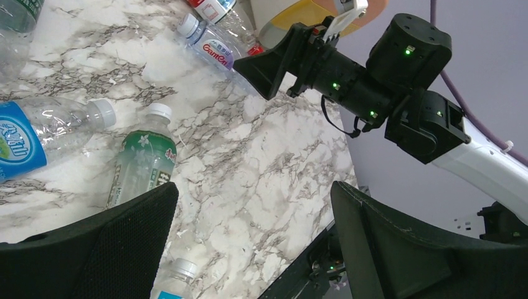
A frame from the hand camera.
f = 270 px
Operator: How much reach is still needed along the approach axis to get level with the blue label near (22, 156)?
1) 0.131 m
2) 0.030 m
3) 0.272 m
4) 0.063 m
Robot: 4
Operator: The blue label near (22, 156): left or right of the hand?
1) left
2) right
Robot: 1
